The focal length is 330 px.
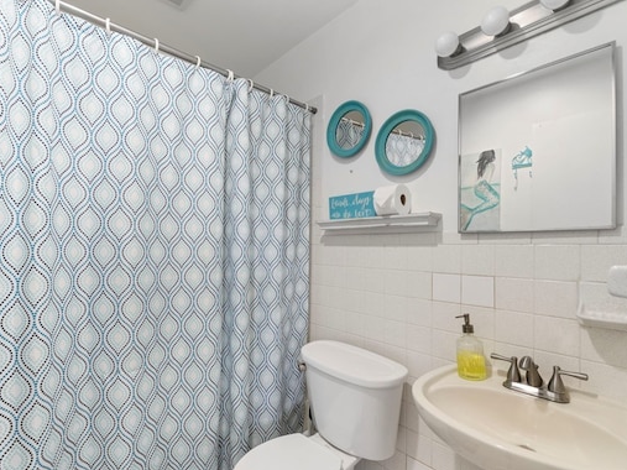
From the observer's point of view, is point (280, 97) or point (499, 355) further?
point (280, 97)

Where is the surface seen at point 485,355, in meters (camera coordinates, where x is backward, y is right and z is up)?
(-1.16, 0.59, -0.42)

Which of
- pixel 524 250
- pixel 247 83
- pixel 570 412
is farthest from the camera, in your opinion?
pixel 247 83

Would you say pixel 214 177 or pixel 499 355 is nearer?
pixel 499 355

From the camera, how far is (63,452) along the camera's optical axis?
104cm

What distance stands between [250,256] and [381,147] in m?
0.79

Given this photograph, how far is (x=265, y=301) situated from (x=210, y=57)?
5.11 ft

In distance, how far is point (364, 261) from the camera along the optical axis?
1582mm

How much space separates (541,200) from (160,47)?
4.84ft

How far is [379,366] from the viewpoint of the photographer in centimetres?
135

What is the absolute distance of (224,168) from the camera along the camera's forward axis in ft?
4.82

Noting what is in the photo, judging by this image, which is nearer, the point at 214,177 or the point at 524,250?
the point at 524,250

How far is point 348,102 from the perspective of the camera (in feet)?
5.47

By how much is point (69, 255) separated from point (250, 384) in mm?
951

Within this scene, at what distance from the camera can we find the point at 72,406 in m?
1.06

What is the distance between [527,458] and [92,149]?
4.92 feet

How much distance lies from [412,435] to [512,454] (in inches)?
28.1

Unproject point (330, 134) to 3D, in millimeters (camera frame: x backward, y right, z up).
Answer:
(-1736, 86, 522)

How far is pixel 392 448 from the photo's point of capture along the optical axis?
128 cm

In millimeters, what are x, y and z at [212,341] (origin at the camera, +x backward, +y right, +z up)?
(-1387, -437, -460)

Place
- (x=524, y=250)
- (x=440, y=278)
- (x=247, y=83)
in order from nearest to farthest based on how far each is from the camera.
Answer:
(x=524, y=250)
(x=440, y=278)
(x=247, y=83)

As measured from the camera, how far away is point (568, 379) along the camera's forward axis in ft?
3.28

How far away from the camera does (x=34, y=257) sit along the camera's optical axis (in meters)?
1.00
